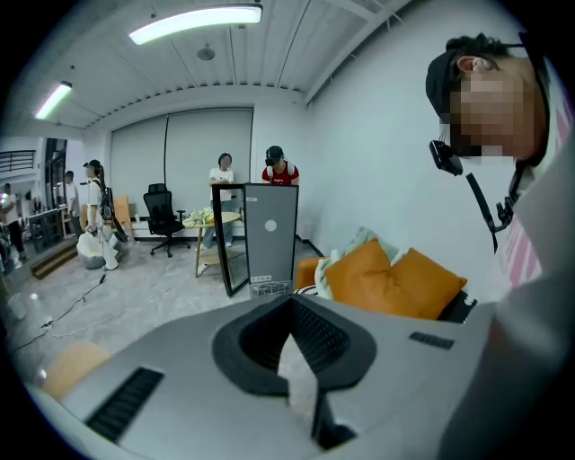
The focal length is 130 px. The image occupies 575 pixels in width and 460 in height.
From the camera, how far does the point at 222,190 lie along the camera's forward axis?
2.927 feet

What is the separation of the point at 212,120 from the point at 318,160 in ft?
6.26

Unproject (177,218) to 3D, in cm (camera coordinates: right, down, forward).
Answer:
(-181.7, -16.8, 188.4)

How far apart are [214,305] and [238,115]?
2715mm

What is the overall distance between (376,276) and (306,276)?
17.14 inches

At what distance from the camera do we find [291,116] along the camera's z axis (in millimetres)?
1845

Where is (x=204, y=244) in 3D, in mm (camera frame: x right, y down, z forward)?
(-1243, 241, 1846)

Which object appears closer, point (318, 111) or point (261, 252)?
point (261, 252)

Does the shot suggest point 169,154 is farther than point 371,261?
Yes

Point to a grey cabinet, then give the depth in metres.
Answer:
[269, 236], 0.903 metres

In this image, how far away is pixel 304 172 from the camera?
213.3 cm

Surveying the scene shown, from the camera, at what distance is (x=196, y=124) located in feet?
5.56

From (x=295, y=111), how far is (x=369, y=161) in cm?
173.0

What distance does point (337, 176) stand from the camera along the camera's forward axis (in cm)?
143.8

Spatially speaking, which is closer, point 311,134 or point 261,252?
point 261,252

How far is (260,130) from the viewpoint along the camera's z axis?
6.022 ft

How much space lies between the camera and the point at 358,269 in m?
0.54

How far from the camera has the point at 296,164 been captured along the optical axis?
2.08 m

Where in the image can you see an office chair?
(162, 217)
